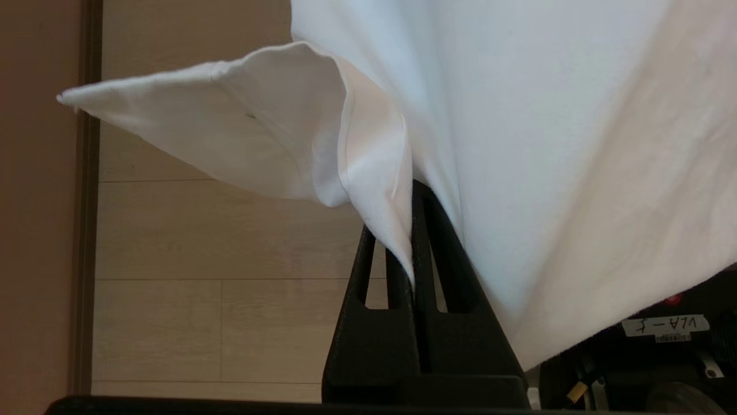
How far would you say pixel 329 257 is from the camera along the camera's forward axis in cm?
73.0

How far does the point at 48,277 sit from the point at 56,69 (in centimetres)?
38.3

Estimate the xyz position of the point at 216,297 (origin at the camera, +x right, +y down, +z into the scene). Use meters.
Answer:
(-0.313, 0.174, 0.747)

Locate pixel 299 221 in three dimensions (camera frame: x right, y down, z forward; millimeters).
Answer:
(-142, 19, 735)

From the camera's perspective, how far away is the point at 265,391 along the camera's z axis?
742 millimetres

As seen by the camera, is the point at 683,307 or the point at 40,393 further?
the point at 40,393

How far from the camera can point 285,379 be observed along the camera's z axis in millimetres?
740

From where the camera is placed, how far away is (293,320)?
738 millimetres

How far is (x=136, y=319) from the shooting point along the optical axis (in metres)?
0.757

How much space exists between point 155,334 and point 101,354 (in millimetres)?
125

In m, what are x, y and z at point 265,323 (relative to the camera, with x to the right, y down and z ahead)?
(-0.212, 0.223, 0.741)

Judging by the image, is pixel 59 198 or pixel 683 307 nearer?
pixel 683 307

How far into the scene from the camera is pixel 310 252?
2.403ft

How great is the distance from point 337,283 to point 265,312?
15.6 centimetres

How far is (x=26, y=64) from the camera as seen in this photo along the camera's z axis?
2.063ft

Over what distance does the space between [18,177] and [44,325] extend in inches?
10.31

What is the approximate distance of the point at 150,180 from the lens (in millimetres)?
745

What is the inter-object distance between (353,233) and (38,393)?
2.013ft

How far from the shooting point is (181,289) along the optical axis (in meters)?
0.750

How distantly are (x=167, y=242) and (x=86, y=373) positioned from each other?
0.313 metres
